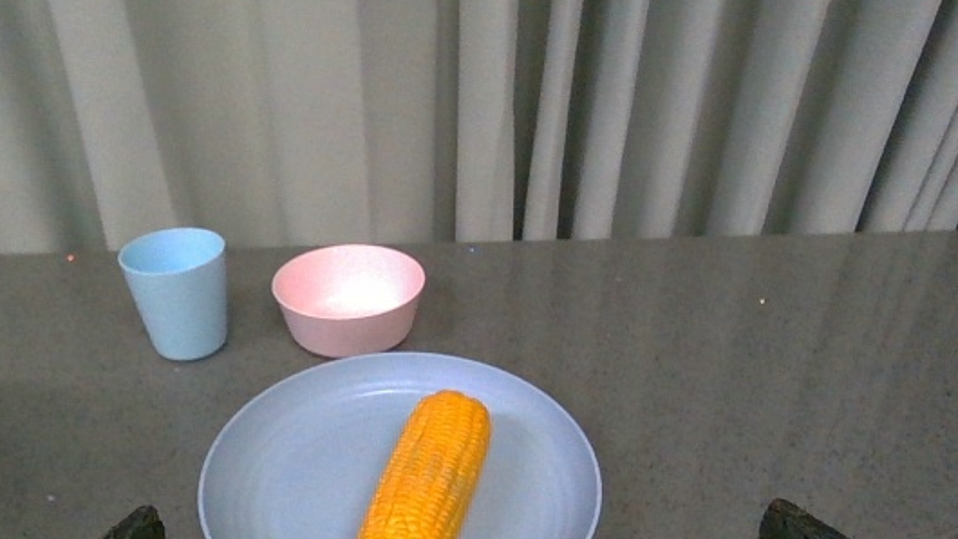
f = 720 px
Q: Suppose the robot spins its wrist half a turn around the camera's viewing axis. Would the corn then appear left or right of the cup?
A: Left
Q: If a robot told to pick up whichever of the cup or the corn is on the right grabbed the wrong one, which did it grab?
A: The cup
